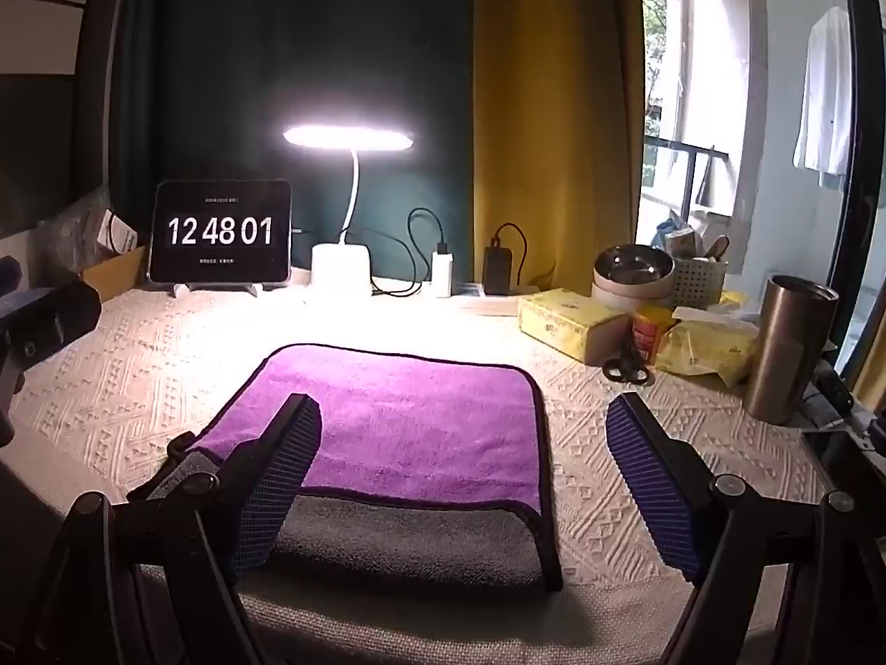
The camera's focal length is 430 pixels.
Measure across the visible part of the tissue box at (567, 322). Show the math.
True size: about 14.9 cm
Endpoints: (519, 302), (621, 345)
Size in the image = sqrt((621 - 519)^2 + (345 - 302)^2) = 111 px
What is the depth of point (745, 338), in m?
0.420
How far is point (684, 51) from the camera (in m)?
2.180
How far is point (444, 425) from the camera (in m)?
0.374
